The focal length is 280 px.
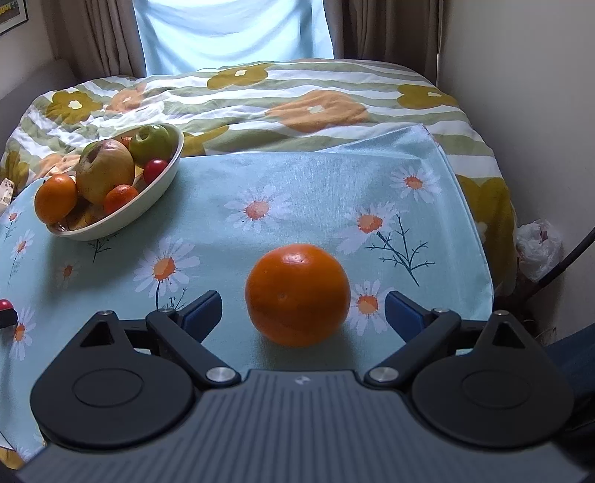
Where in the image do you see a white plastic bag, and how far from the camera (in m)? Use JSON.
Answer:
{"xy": [537, 249], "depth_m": 0.468}

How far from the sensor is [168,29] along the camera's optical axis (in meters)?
1.138

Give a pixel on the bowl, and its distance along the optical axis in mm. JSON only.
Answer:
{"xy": [149, 201], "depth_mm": 231}

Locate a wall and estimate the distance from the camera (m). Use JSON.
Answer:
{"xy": [521, 112], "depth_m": 0.545}

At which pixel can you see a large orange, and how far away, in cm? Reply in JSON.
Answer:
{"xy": [298, 294], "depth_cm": 13.0}

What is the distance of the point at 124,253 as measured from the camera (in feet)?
0.714

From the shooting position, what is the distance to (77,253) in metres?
0.221

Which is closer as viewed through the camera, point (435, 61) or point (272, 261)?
point (272, 261)

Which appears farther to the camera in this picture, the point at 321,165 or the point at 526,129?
the point at 526,129

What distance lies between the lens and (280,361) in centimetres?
15.5

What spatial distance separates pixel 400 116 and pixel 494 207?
14.90 inches

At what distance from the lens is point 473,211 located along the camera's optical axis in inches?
17.19

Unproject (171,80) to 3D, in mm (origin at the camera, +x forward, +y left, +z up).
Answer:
(999, 572, 656)

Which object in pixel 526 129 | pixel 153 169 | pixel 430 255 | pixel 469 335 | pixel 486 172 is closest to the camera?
pixel 469 335

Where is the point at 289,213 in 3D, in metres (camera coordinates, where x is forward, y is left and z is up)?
(0.235, 0.010, 0.014)

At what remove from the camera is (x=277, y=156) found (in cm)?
29.3

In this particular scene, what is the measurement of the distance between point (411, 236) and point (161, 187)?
22.7cm

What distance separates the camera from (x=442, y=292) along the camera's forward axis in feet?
0.568

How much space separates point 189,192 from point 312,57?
1.385m

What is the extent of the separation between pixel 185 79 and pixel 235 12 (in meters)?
0.541

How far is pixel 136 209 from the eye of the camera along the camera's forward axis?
221 millimetres
